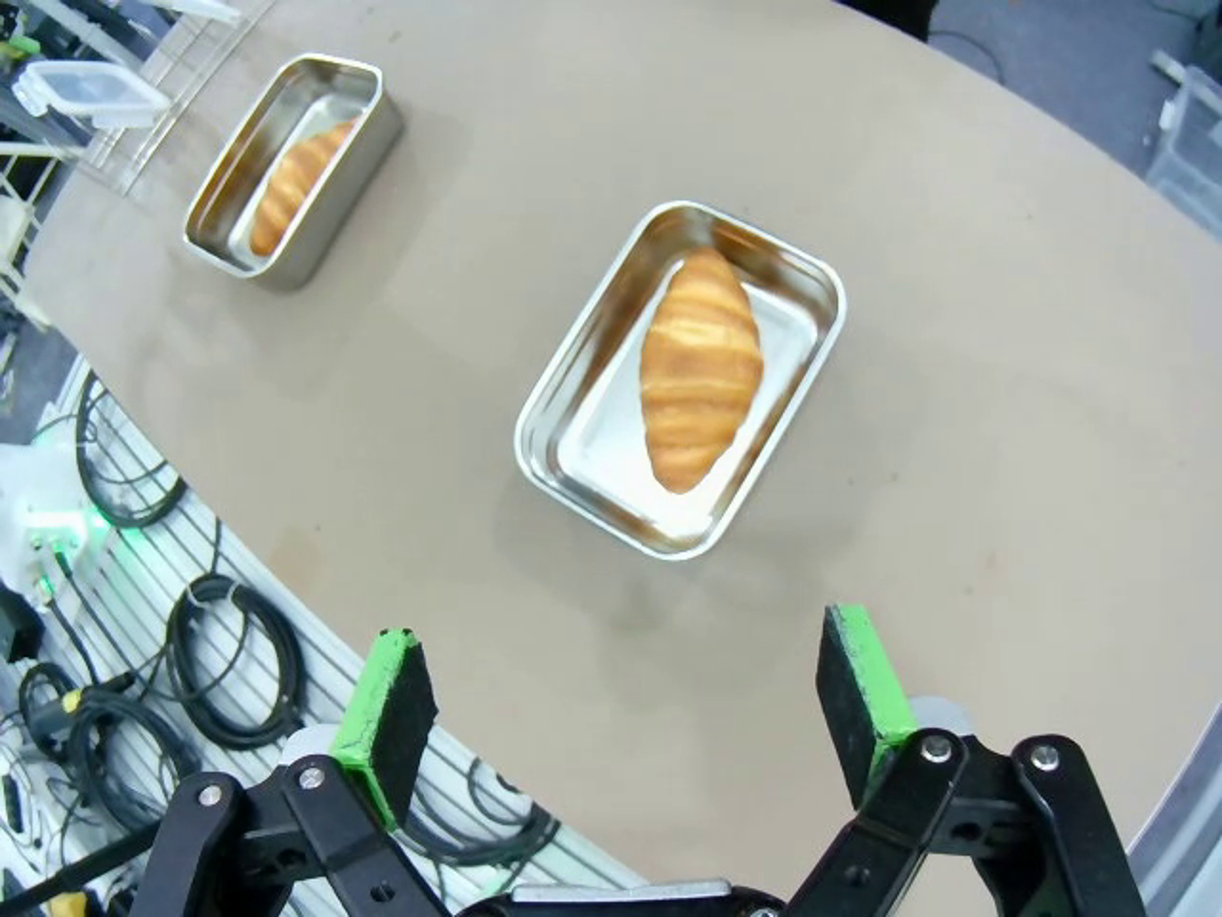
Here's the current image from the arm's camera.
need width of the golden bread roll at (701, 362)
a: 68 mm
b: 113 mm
a
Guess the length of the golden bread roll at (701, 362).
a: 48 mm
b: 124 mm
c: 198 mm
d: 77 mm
b
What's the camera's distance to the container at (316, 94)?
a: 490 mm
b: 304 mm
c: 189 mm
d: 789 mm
a
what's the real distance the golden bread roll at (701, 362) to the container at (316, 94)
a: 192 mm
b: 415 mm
b
